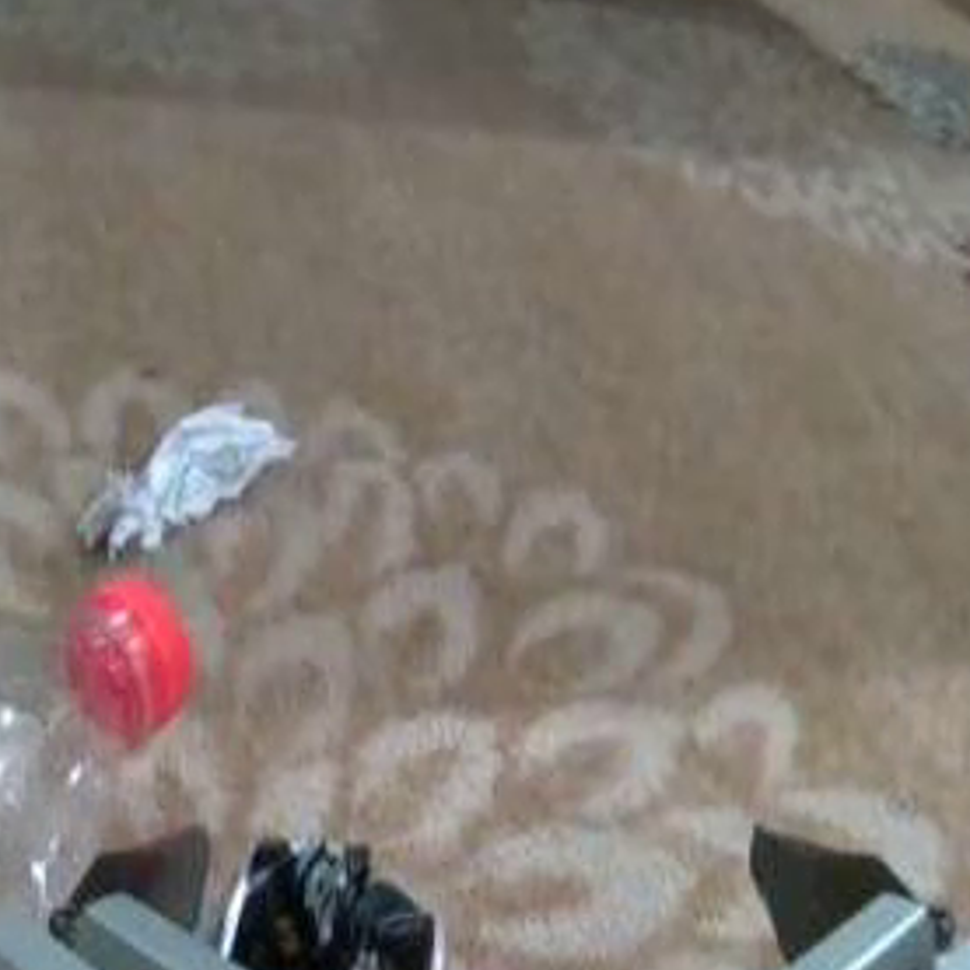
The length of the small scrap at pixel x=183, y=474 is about 6.9 centimetres.
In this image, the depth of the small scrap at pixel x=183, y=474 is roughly 38.2 centimetres.
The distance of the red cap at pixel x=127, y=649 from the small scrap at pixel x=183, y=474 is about 10.8 centimetres.
